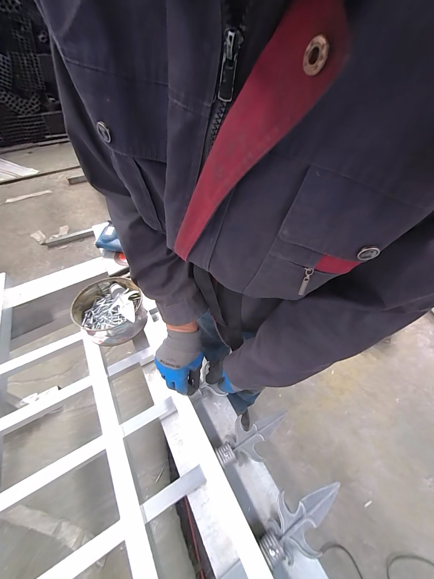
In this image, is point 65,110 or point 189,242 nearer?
point 189,242

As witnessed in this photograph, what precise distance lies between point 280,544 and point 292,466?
69.8 centimetres

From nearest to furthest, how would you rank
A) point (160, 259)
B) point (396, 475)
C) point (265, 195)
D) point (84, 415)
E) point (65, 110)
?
point (265, 195) < point (65, 110) < point (160, 259) < point (396, 475) < point (84, 415)

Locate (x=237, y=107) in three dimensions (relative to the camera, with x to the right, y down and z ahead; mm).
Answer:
(13, -115, 147)

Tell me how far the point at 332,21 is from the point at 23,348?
0.993 m

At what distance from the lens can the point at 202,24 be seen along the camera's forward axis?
0.136m

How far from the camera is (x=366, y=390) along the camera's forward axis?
3.681ft

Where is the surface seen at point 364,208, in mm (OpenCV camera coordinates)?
(103, -57, 161)

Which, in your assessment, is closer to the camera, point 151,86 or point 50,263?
point 151,86

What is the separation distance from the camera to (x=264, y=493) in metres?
0.404

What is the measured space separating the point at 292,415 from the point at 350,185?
1141 mm

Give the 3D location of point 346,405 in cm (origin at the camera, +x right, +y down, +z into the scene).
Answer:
(60.7, 54.3, 108.3)

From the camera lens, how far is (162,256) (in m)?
0.387

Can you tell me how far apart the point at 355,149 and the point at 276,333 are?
0.279 metres

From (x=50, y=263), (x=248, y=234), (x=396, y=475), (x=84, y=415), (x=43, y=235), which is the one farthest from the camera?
(x=43, y=235)

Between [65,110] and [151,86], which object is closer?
[151,86]

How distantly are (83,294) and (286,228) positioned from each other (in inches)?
22.42

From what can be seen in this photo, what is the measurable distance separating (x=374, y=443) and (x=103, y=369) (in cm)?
112.0

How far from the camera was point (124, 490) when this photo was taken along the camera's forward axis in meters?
0.390

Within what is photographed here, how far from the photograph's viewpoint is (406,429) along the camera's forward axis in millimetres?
1002

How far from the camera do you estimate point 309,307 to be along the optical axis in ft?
1.032

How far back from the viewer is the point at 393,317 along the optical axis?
0.897ft

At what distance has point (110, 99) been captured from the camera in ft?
0.603
